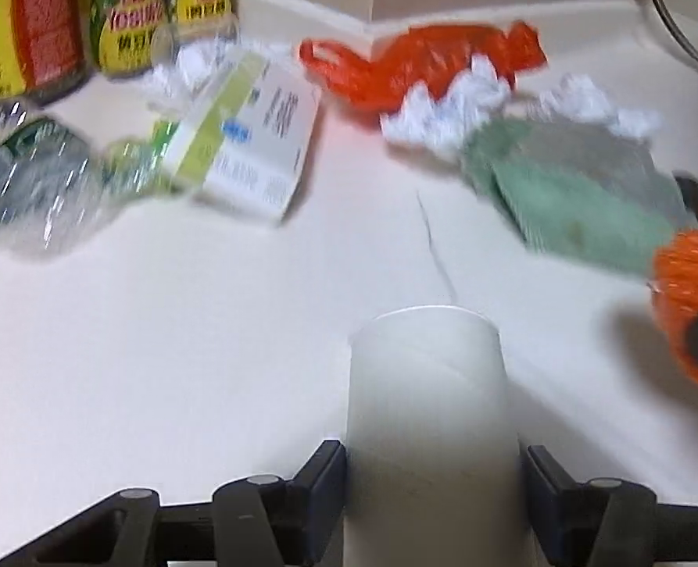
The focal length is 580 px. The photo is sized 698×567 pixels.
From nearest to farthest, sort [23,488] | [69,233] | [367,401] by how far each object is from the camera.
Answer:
[367,401]
[23,488]
[69,233]

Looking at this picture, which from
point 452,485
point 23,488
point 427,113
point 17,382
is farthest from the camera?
point 427,113

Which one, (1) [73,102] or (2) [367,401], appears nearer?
(2) [367,401]

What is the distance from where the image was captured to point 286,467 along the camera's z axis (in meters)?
0.20

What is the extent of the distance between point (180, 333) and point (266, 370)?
0.148ft

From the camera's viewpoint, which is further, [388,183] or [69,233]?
[388,183]

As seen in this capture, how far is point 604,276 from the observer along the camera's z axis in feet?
0.93

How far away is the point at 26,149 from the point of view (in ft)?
1.01

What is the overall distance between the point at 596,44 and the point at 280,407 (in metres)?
0.57

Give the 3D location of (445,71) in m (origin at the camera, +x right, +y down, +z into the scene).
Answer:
(0.058, -0.137, 0.353)

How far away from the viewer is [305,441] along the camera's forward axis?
21.0 cm

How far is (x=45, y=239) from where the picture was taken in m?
0.28

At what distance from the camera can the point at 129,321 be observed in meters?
0.25

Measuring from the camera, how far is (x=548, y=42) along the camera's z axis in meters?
0.52

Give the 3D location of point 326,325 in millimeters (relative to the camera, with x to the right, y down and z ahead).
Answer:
(-10, 18, 253)

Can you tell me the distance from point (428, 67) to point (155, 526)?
0.33 meters

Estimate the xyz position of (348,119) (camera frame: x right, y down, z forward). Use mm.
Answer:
(-3, -116, 398)

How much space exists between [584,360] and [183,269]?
0.19 m

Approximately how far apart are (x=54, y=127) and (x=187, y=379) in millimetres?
212

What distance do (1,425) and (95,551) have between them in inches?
6.40

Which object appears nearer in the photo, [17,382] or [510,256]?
[17,382]

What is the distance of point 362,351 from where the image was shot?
0.559 feet

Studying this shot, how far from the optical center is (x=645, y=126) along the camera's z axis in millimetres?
361
